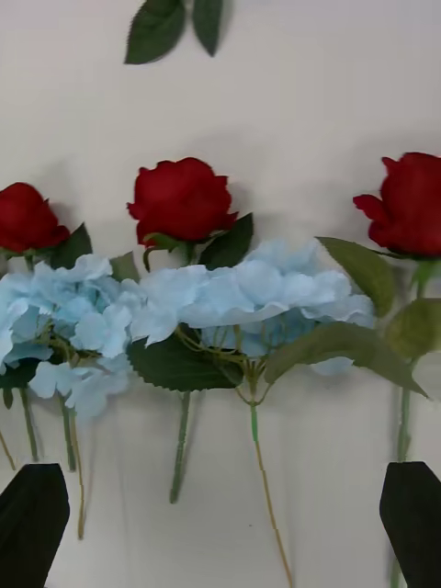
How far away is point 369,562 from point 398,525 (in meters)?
0.25

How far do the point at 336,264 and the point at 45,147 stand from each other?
34.7 cm

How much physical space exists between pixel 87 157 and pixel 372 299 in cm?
31.4

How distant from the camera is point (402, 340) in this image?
0.750 ft

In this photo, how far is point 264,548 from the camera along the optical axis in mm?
312

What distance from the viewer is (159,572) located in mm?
363

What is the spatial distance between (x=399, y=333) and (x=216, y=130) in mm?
221

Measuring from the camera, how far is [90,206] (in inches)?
15.00

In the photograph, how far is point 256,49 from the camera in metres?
0.30

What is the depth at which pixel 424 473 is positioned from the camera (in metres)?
0.09

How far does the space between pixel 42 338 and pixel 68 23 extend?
337 mm

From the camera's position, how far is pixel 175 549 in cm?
35.3

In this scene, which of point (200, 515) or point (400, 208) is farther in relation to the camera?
point (200, 515)

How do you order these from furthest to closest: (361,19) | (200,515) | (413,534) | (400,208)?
(200,515), (361,19), (400,208), (413,534)

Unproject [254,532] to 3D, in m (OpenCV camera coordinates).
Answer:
(0.034, 0.209, 0.315)

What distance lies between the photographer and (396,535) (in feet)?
0.30

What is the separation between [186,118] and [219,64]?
0.169ft

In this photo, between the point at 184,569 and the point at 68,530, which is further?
the point at 68,530

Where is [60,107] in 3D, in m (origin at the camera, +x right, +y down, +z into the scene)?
(-0.172, -0.207, 0.395)

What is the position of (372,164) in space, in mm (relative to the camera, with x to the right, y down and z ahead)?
(114, -95, 262)

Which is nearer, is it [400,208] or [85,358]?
[400,208]

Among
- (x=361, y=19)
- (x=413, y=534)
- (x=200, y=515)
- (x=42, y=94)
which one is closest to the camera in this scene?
(x=413, y=534)

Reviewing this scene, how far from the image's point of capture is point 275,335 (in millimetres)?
260
